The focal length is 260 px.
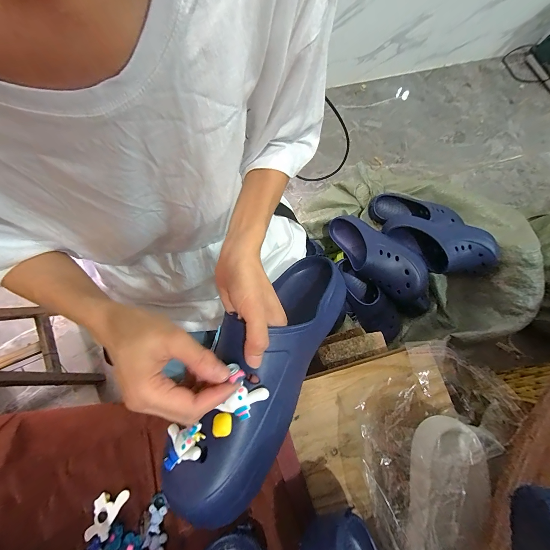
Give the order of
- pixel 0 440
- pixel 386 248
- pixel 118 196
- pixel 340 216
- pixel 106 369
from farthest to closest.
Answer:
pixel 106 369 > pixel 340 216 > pixel 386 248 > pixel 0 440 > pixel 118 196

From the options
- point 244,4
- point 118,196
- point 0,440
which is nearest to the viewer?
point 244,4

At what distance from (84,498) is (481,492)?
1.434 feet

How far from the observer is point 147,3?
0.14 meters

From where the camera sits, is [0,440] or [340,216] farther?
[340,216]

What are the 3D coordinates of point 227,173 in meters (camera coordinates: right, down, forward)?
(-0.046, -0.099, 0.257)

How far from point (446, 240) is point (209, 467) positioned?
0.74 m

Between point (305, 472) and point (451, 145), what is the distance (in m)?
1.65

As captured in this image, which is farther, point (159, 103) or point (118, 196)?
point (118, 196)

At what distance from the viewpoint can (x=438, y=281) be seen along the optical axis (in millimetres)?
784

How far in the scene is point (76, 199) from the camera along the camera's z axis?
23.5cm

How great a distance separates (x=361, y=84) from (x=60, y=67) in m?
1.71

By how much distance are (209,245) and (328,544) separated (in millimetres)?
346

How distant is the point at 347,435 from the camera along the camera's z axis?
332mm

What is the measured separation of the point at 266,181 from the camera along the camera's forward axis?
12.65 inches

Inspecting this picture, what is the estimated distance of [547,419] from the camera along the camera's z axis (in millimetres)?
262

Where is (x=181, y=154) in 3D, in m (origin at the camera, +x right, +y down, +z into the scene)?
(-0.080, -0.103, 0.225)

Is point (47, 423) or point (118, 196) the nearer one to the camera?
point (118, 196)

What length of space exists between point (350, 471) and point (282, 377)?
0.18 meters

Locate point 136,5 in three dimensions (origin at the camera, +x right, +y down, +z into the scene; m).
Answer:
(-0.072, -0.141, 0.137)

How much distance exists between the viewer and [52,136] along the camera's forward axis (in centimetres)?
17.8

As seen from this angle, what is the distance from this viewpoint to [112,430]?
337mm

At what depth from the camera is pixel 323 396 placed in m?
0.34
